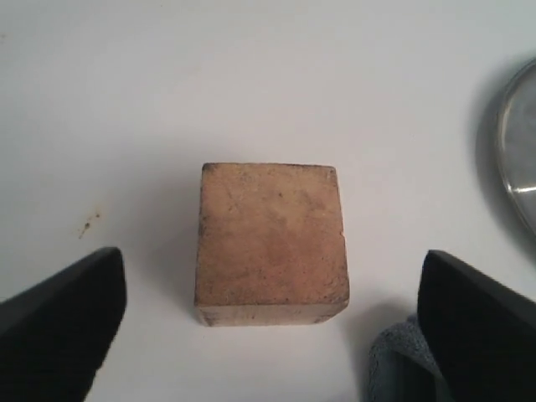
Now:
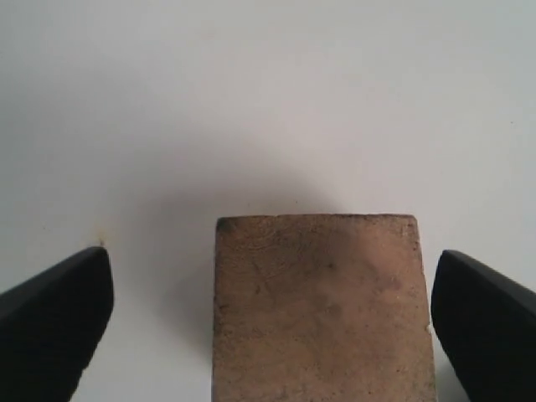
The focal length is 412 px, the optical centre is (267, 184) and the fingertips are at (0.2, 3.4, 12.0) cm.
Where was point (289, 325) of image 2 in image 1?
[251, 230]
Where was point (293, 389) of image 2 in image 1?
[252, 269]
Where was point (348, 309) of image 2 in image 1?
[291, 221]
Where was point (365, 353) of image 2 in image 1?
[301, 247]
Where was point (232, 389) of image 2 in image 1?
[210, 270]
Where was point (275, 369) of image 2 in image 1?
[241, 257]
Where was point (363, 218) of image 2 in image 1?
[302, 166]
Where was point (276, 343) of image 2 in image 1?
[242, 241]
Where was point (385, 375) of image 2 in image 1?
[314, 261]
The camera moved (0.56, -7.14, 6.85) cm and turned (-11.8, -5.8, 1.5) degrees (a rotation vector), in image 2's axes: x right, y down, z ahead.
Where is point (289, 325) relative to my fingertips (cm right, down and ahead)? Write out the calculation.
Same point in image 1: (251, 230)
Lens distortion: small
With the camera's turn undone = (251, 230) rotated by (11.8, 5.8, -1.5) degrees = (293, 145)
Disparity in y = 145 - 325 = -180 px
Pixels from centre = 145 - 184 = -39 px
Depth = (focal length × move down - pixels from centre × move ahead) / disparity = (412 × (-7.14) - (-39) × 6.85) / (-180) = (-2941.68 - (-267.15)) / (-180) = -2674.53 / (-180) = 14.9 cm
Right of the camera = (x - centre x) × depth / focal length = (289 - 267) × 14.9 / 412 = 0.8 cm
Down from the camera = (y - centre y) × depth / focal length = (325 - 184) × 14.9 / 412 = 5.1 cm
From the fingertips = (right, down, depth) - fingertips = (0.8, 5.1, 14.9) - (0.2, 3.4, 12.0) = (0.6, 1.7, 2.9) cm
If I closed now, would that point be between the fingertips? no
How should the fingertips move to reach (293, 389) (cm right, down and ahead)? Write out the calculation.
Same point in image 1: (252, 269)
Lens distortion: small
With the camera's turn undone = (252, 269) rotated by (11.8, 5.8, -1.5) degrees = (295, 183)
Disparity in y = 183 - 389 = -206 px
Pixels from centre = 183 - 184 = -1 px
Depth = (focal length × move down - pixels from centre × move ahead) / disparity = (412 × (-7.14) - (-1) × 6.85) / (-206) = (-2941.68 - (-6.85)) / (-206) = -2934.83 / (-206) = 14.2 cm
Right of the camera = (x - centre x) × depth / focal length = (293 - 267) × 14.2 / 412 = 0.9 cm
Down from the camera = (y - centre y) × depth / focal length = (389 - 184) × 14.2 / 412 = 7.1 cm
From the fingertips = (right, down, depth) - fingertips = (0.9, 7.1, 14.2) - (0.2, 3.4, 12.0) = (0.7, 3.7, 2.2) cm
If I closed now, would that point be between the fingertips? no
